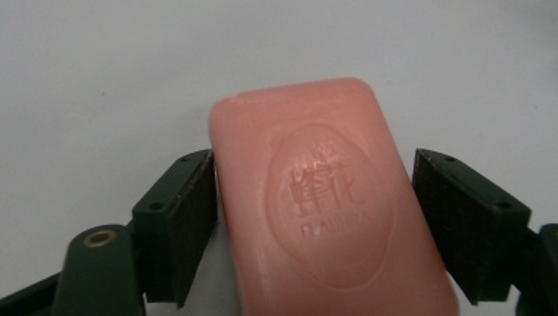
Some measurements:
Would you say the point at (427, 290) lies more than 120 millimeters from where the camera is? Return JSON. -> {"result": false}
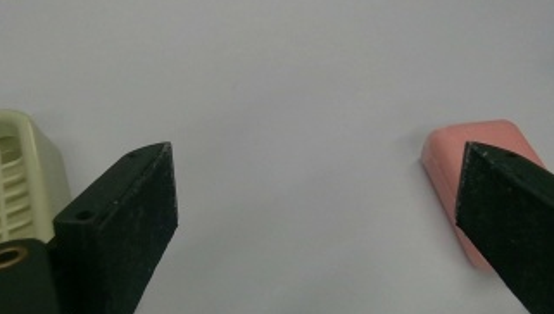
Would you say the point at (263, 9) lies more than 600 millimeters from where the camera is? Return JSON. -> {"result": false}
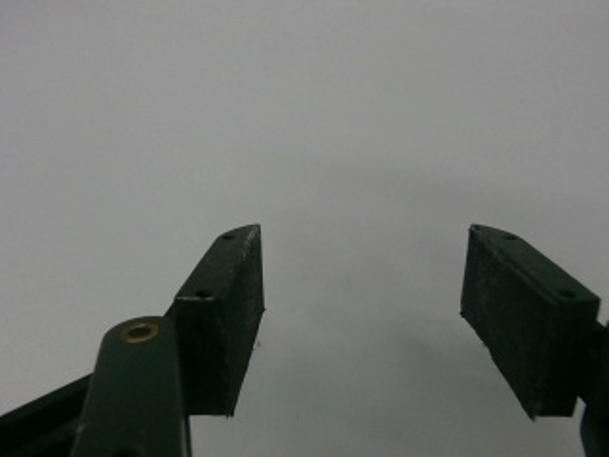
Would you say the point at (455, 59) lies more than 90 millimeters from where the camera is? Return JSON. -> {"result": true}
